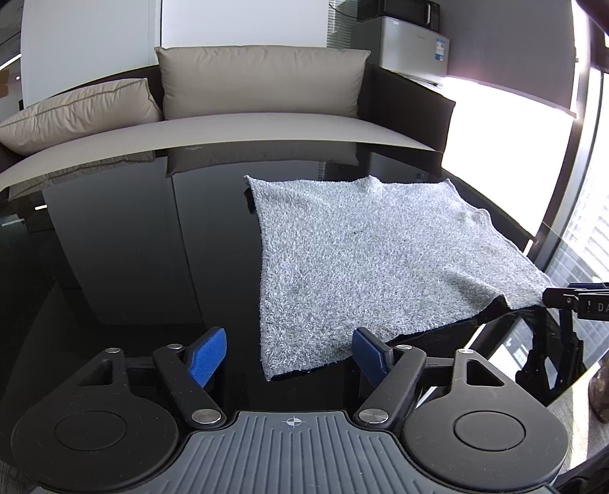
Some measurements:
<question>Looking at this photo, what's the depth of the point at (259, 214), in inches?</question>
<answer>That's 11.7 inches.</answer>
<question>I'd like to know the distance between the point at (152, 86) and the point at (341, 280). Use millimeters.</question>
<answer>Looks like 1413 millimeters.</answer>
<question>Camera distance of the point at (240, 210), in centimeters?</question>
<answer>The depth is 31.2 centimeters.</answer>
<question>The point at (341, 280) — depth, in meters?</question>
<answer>Depth: 0.222 meters.</answer>
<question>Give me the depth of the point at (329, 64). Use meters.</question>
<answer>Its depth is about 1.038 meters.</answer>
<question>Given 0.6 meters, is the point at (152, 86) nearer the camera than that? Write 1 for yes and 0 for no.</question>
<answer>0</answer>
